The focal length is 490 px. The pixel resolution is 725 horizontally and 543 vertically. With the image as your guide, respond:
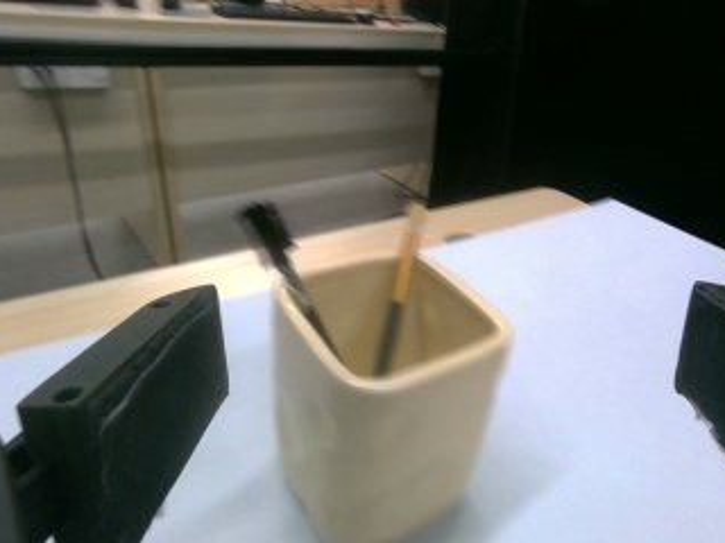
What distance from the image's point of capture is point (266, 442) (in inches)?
10.88

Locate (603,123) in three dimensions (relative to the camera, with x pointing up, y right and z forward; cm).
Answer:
(37.9, 61.6, 120.5)

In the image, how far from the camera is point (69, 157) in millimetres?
1220

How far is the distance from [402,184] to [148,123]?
109.4cm

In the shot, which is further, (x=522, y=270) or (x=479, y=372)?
(x=522, y=270)

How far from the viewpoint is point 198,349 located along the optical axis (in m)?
0.084

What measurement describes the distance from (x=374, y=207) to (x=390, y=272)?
72.00 inches

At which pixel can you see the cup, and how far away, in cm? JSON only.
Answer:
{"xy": [386, 397], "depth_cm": 16.6}

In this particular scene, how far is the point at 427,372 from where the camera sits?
174 millimetres

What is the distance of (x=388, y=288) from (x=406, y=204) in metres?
1.894

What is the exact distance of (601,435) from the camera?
0.293 metres

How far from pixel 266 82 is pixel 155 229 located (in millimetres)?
535

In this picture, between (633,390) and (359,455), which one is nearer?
(359,455)

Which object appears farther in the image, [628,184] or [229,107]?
[229,107]

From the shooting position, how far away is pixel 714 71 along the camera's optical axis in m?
0.957

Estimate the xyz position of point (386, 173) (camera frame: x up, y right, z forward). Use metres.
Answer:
(0.426, 0.106, 2.128)

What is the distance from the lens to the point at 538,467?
27.1 centimetres

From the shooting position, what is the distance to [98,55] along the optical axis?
0.851 meters
